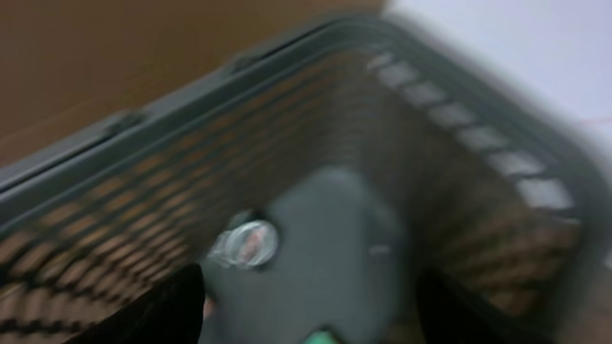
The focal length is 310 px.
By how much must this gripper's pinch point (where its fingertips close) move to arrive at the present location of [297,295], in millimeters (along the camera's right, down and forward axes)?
(-13, 129, 314)

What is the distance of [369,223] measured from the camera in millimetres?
475

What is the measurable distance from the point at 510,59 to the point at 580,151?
0.253 m

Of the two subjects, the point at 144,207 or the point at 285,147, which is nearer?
the point at 144,207

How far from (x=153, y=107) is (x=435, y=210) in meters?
0.337

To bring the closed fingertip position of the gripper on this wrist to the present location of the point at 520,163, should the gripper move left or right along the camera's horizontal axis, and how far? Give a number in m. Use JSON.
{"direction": "right", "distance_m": 0.192}

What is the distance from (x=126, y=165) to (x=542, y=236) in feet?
1.178

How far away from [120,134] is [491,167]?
32.9 centimetres

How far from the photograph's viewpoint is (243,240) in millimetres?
393

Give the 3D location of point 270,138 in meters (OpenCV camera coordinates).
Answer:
(-0.044, -0.040, 0.359)

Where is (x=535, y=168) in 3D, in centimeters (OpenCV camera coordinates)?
(20.0, -0.4, 26.9)

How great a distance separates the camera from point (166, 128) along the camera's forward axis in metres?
0.254

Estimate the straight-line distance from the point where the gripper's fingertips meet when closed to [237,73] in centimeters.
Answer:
22.0

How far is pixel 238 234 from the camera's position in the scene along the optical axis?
0.391 metres

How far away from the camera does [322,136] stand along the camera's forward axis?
441mm

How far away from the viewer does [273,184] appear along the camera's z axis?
43.3 cm

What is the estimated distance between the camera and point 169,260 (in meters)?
0.376

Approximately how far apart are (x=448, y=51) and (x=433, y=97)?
4.6 centimetres

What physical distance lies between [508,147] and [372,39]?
0.172 m

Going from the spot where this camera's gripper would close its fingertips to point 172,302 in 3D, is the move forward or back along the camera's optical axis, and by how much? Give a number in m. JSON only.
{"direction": "back", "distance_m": 0.017}

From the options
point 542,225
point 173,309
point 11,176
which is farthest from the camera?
point 542,225

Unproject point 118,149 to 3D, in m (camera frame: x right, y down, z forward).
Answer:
(-0.145, -0.018, 0.236)

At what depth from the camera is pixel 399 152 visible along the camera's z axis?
405mm

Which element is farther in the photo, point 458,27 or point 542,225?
point 458,27

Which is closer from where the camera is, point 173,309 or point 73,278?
point 173,309

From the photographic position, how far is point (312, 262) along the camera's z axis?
1.426 ft

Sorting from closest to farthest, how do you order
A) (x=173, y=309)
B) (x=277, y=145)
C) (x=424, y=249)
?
(x=173, y=309), (x=277, y=145), (x=424, y=249)
